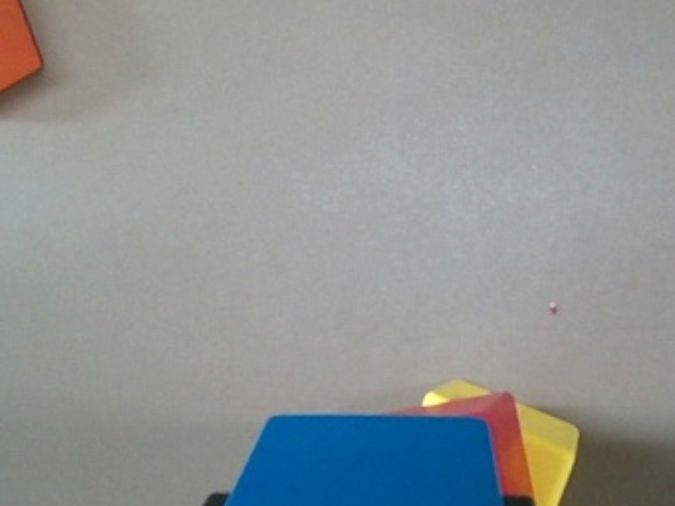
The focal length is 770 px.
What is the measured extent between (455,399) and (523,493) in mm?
63

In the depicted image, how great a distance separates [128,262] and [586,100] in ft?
0.65

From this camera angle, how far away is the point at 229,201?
32.1cm

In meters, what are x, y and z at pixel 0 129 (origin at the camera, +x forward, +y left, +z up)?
(0.361, 0.149, 0.055)

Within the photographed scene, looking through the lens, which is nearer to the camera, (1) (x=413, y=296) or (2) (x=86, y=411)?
(1) (x=413, y=296)

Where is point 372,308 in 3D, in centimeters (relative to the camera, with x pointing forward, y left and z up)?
(29.8, -1.4, -2.2)

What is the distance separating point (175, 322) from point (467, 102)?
0.487ft

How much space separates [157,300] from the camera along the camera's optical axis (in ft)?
1.08

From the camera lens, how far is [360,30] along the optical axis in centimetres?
30.7

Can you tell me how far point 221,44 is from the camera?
1.072ft

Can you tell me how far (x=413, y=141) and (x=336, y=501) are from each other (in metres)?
0.19

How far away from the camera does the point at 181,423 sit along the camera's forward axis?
322mm

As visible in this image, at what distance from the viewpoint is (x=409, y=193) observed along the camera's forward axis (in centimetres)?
29.6

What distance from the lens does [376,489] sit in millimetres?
139

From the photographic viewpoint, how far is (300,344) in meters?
0.31

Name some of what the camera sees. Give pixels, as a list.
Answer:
- yellow block [544, 465]

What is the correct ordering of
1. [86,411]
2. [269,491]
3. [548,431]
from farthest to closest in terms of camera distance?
[86,411]
[548,431]
[269,491]

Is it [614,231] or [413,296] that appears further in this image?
[413,296]
